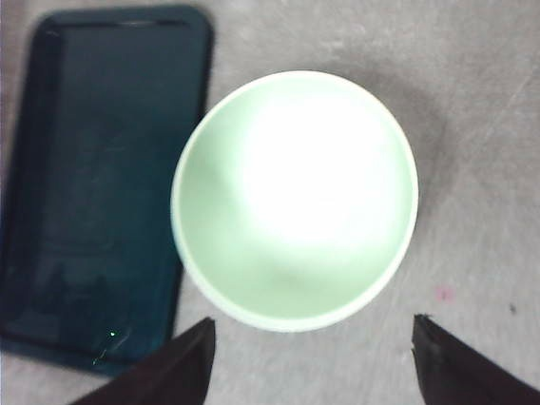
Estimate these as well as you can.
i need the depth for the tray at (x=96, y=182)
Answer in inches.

12.6

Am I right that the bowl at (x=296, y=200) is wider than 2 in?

Yes.

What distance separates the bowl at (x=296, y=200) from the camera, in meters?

0.285

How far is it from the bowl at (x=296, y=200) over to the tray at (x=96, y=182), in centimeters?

15.4

